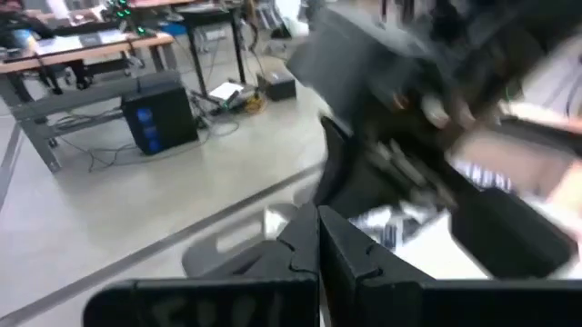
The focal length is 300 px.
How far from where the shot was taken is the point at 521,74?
0.13m

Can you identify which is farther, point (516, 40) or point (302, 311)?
point (516, 40)

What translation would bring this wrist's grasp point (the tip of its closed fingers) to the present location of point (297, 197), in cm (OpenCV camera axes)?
(-0.5, 1.8, 25.0)

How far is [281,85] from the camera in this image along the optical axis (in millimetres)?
3250

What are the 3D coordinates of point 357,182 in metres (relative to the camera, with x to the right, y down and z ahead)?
(0.037, 0.009, 0.168)

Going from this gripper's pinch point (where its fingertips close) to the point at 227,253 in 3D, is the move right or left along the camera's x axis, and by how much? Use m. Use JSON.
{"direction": "left", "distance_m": 0.084}

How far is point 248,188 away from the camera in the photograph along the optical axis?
77.87 inches

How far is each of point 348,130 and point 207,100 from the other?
124.98 inches

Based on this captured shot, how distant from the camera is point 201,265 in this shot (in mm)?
309

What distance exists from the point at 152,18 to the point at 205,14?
52.0cm

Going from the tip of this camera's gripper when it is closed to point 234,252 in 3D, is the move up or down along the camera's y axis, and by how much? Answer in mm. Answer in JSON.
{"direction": "down", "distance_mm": 78}

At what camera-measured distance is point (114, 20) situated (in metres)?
2.27

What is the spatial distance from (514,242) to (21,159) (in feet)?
11.75

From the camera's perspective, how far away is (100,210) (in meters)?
1.91

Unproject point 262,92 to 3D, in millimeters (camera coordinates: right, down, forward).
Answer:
(-346, -833, 3280)

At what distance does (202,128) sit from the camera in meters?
2.86

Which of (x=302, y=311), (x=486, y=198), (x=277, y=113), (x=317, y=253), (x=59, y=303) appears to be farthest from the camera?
(x=277, y=113)

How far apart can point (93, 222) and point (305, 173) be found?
54.55 inches

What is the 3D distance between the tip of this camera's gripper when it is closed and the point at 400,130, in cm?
6.9

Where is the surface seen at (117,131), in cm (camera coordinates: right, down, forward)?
(-178.0, -36.2, 296.3)

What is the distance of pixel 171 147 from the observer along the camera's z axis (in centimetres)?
257.2

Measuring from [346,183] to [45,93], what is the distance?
281.5 cm

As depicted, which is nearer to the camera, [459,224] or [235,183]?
[459,224]

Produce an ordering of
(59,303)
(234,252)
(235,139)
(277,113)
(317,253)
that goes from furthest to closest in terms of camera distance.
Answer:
1. (277,113)
2. (235,139)
3. (59,303)
4. (234,252)
5. (317,253)

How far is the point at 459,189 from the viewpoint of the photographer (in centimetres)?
13.8

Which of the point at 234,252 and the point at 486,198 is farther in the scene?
the point at 234,252

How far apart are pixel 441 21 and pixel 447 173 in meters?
0.07
